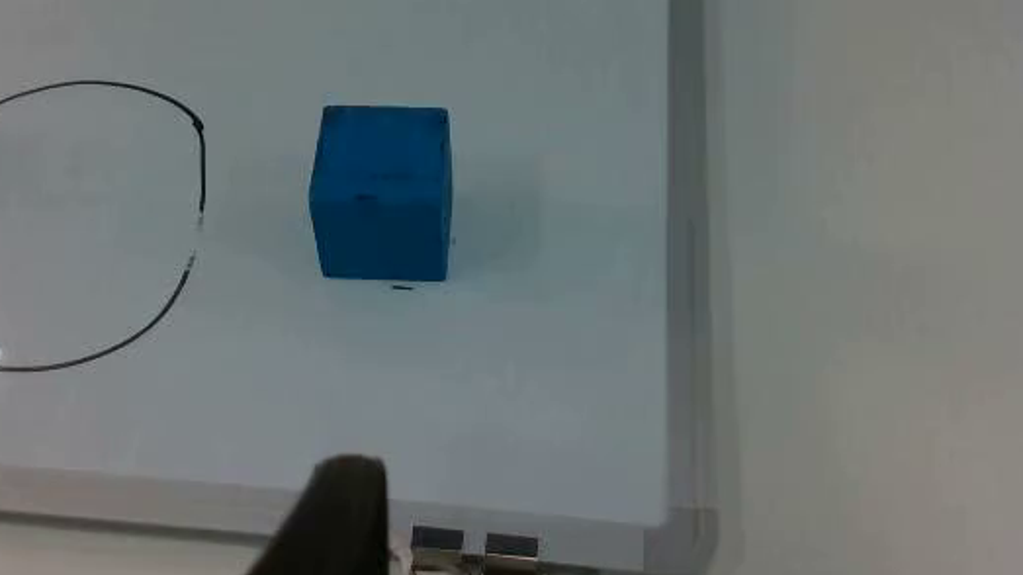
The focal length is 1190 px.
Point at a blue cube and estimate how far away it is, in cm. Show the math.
Pixel: (382, 184)
Endpoints: (378, 278), (383, 108)
Apparent size = sqrt((383 - 378)^2 + (278 - 108)^2) = 170 px
Real size ≈ 6.6 cm
Depth = focal length * real size / apparent size = 1190 * 6.6 / 170 = 46.2 cm
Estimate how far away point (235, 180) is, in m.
0.503
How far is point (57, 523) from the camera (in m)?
0.411
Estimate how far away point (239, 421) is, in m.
0.428
